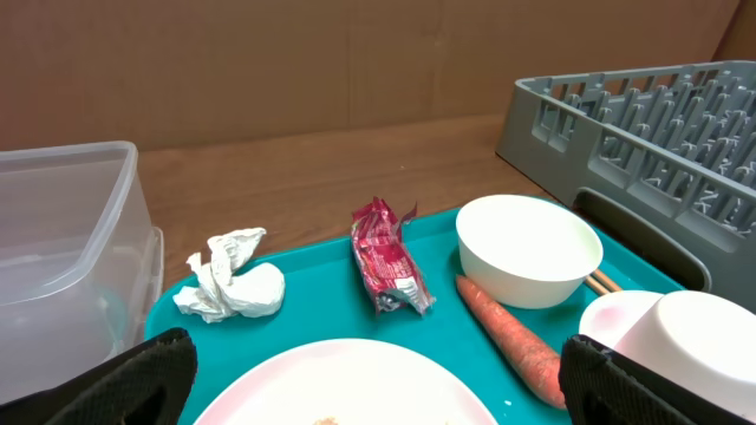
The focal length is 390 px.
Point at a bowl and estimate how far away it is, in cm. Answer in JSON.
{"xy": [532, 249], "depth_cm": 35.4}
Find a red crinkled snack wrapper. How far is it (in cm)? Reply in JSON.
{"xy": [371, 235], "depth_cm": 36.3}
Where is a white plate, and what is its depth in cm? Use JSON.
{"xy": [358, 381], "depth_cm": 25.0}
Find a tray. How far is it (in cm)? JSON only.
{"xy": [326, 312], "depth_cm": 31.1}
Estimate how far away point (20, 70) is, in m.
0.462
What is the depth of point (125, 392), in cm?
7.1
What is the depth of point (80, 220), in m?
0.347
